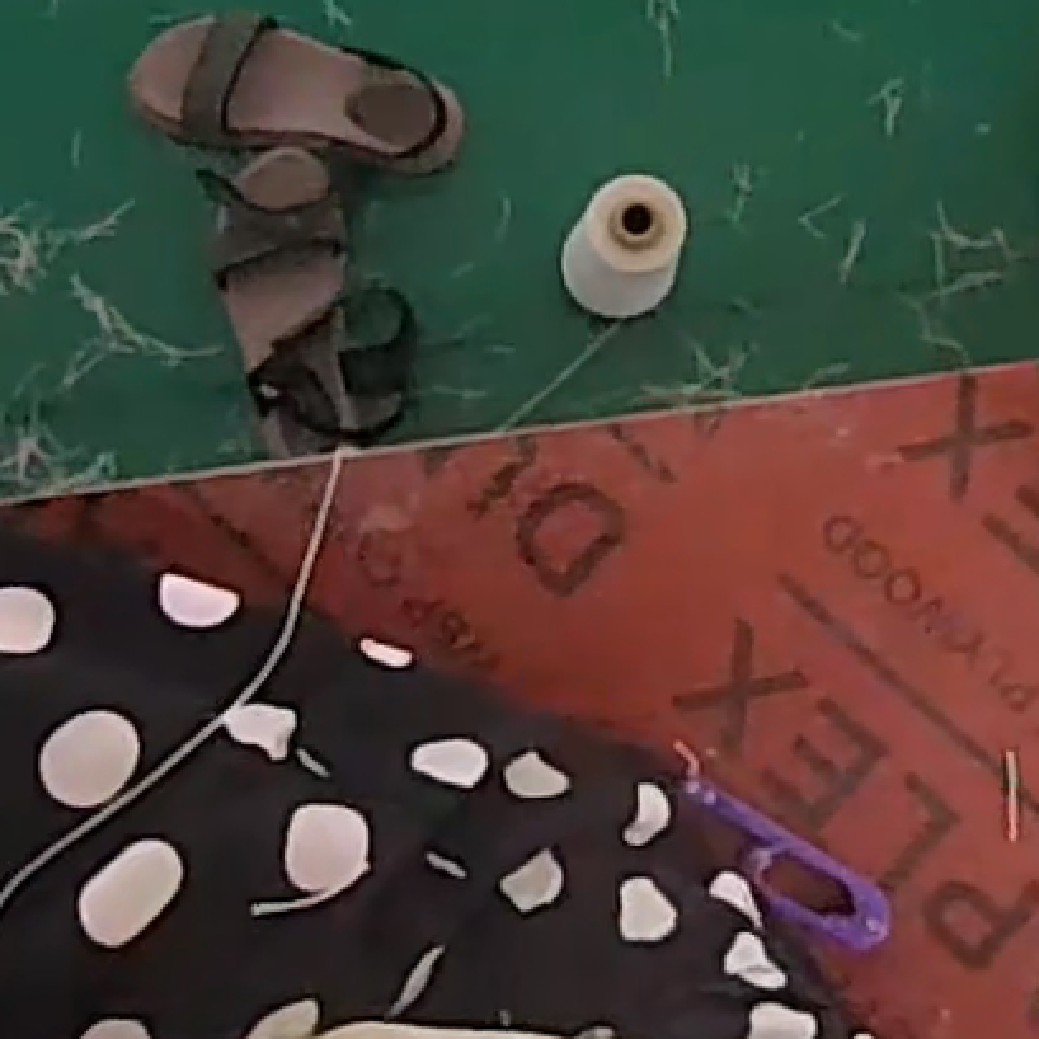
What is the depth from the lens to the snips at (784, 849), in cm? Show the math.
Opposite edges: (685, 790), (892, 930)
Physical span across the view ≈ 7.5 cm
Span in the image = √((892 − 685)² + (930 − 790)²) = 250 px
Focal length ≈ 1640 px
Distance = focal length × physical span / span in the image = 1640 × 7.5 / 250 = 49.2 cm
